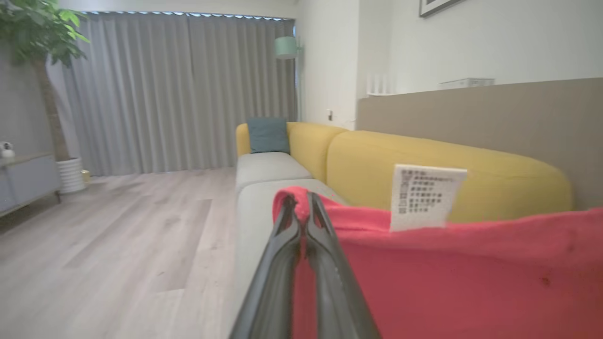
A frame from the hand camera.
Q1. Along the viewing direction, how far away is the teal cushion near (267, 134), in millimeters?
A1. Estimated at 2611 mm.

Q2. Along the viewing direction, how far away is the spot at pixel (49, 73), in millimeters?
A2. Estimated at 2457 mm.

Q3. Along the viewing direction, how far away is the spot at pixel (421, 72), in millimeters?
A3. Estimated at 1446 mm.

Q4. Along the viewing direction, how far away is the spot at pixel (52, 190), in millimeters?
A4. Estimated at 2086 mm.

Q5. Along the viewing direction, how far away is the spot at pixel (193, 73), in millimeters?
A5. Estimated at 3124 mm.

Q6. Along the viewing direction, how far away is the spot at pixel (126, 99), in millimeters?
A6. Estimated at 3000 mm.

